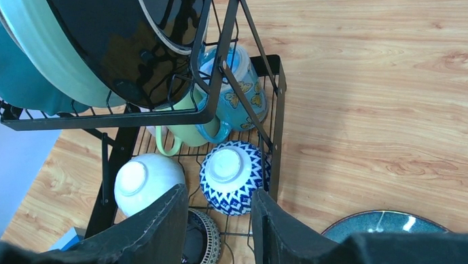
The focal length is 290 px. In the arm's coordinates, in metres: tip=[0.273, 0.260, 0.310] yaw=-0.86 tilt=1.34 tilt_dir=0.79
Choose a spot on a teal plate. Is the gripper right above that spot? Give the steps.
Teal plate: pixel (378, 220)
Where the gripper would land: (301, 257)
Error right in the picture ≈ 0.102 m
Error up in the picture ≈ 0.037 m
Picture right, in the arm's axes = (cos(yaw), sin(yaw)) = (cos(-0.86), sin(-0.86)) = (0.652, -0.758)
Picture up, in the arm's axes = (-sin(yaw), cos(yaw)) = (0.758, 0.652)
Move = error right × picture right + error up × picture up = 0.102 × (0.652, -0.758) + 0.037 × (0.758, 0.652) = (0.095, -0.053) m
Target = tip + move = (0.273, 0.260) + (0.095, -0.053) = (0.368, 0.207) m
Distance to move = √(0.095² + (-0.053)²) = 0.109 m
Lined up (within 0.02 m)? 0.109 ≥ 0.02, so no
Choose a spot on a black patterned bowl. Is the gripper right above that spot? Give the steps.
Black patterned bowl: pixel (202, 249)
Where the gripper would land: (301, 257)
Error right in the picture ≈ -0.121 m
Error up in the picture ≈ 0.009 m
Picture right, in the arm's axes = (cos(yaw), sin(yaw)) = (cos(-0.86), sin(-0.86)) = (0.652, -0.758)
Picture up, in the arm's axes = (-sin(yaw), cos(yaw)) = (0.758, 0.652)
Move = error right × picture right + error up × picture up = -0.121 × (0.652, -0.758) + 0.009 × (0.758, 0.652) = (-0.072, 0.098) m
Target = tip + move = (0.273, 0.260) + (-0.072, 0.098) = (0.201, 0.358) m
Distance to move = √((-0.072)² + 0.098²) = 0.122 m
Lined up (within 0.02 m)? 0.122 ≥ 0.02, so no
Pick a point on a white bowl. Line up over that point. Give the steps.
White bowl: pixel (147, 176)
Where the gripper would land: (301, 257)
Error right in the picture ≈ -0.201 m
Error up in the picture ≈ 0.113 m
Picture right, in the arm's axes = (cos(yaw), sin(yaw)) = (cos(-0.86), sin(-0.86)) = (0.652, -0.758)
Picture up, in the arm's axes = (-sin(yaw), cos(yaw)) = (0.758, 0.652)
Move = error right × picture right + error up × picture up = -0.201 × (0.652, -0.758) + 0.113 × (0.758, 0.652) = (-0.045, 0.226) m
Target = tip + move = (0.273, 0.260) + (-0.045, 0.226) = (0.228, 0.486) m
Distance to move = √((-0.045)² + 0.226²) = 0.230 m
Lined up already (within 0.02 m)? 0.230 ≥ 0.02, so no
